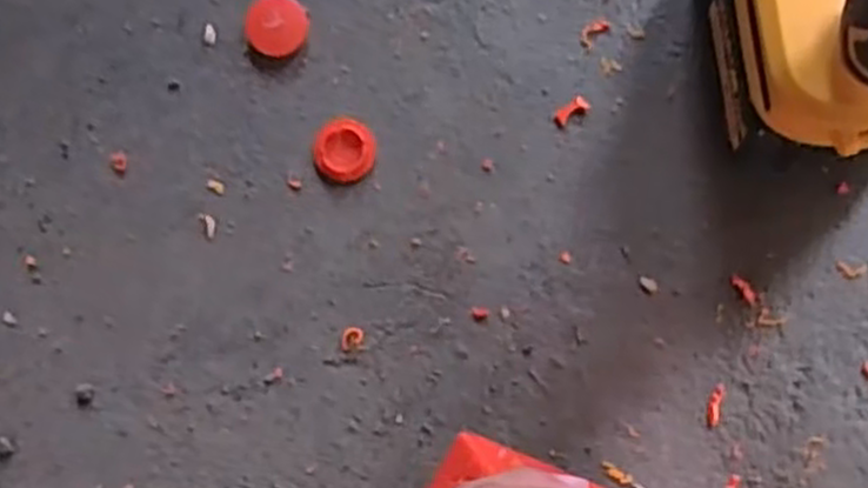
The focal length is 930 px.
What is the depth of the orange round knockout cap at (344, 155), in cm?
41.6
